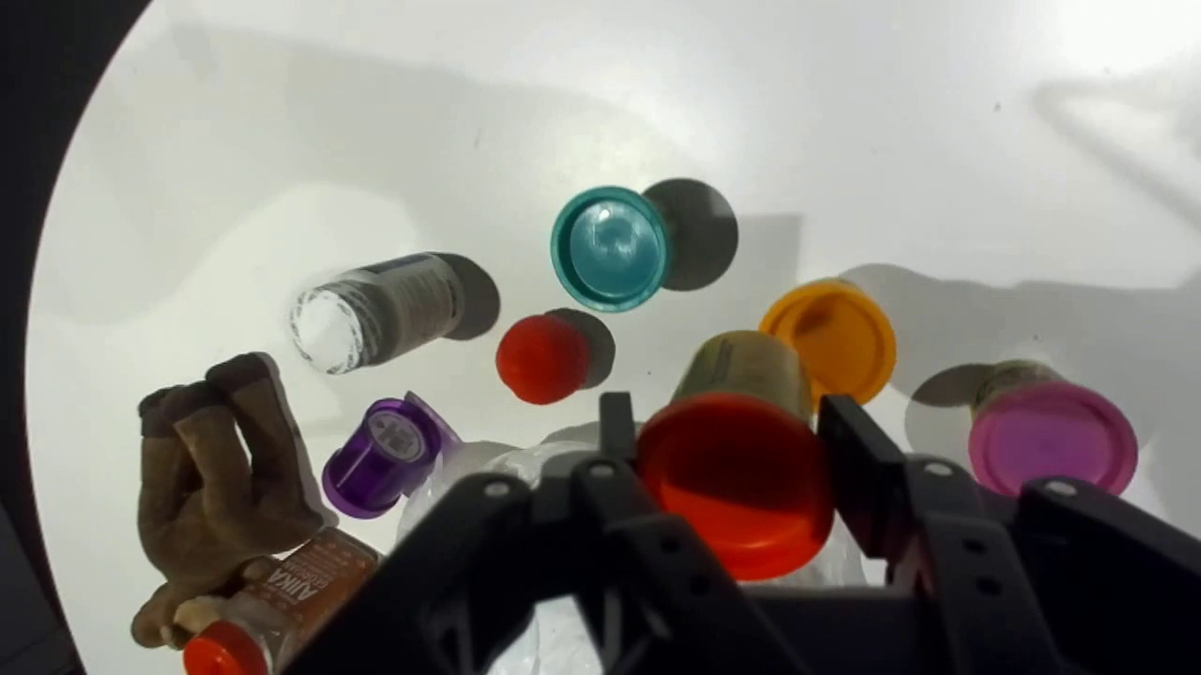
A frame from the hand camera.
<question>Looking at the teal-lidded cup near (611, 235), how wide is it? [inches] Leave out the unit.</question>
<answer>2.0</answer>
<question>What's the depth of the red-orange lid near (732, 456) in this frame? [inches] Leave out the unit.</question>
<answer>5.9</answer>
<question>Could you tell me how far apart the teal-lidded cup near (611, 235) and the red-orange lid near (732, 456) really are? [inches] Leave out the unit.</question>
<answer>5.9</answer>
